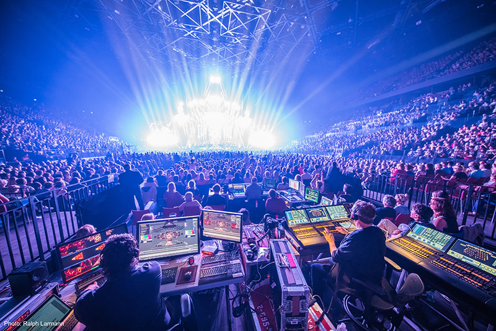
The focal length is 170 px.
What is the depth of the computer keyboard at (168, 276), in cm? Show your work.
Edge pixels: (169, 267), (169, 283)
Actual span ~ 25.7 cm
Span in the image = 283 - 267 = 16 px
Distance from the camera = focal length * actual span / span in the image = 170 * 25.7 / 16 = 273.1 cm
